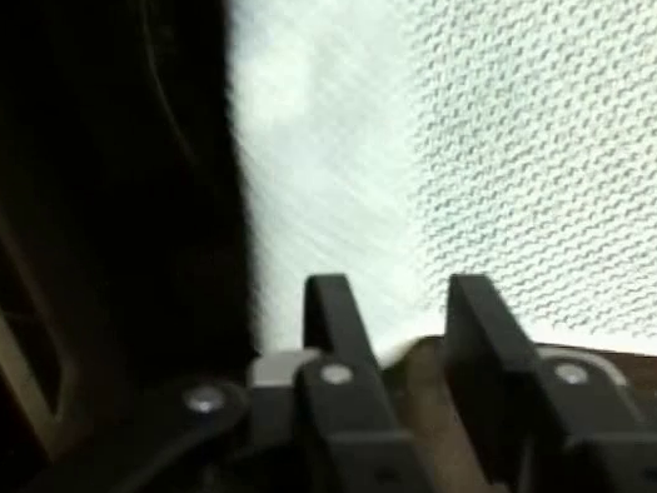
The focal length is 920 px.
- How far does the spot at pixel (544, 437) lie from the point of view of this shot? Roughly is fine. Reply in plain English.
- Roughly 5 inches from the viewpoint.
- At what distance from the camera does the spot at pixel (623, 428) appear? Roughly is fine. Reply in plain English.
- I'd estimate 5 inches.
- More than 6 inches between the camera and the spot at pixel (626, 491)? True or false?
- False
